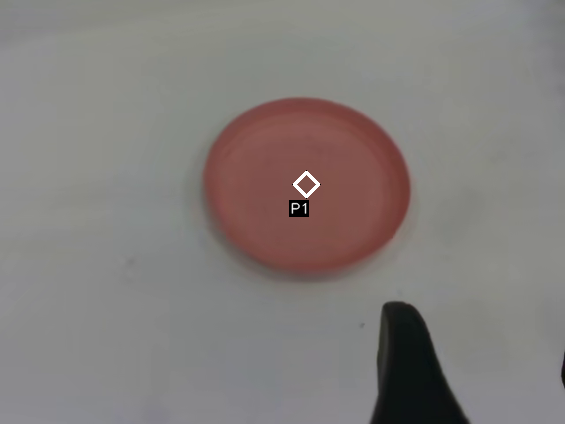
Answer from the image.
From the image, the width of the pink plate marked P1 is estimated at 199 mm.
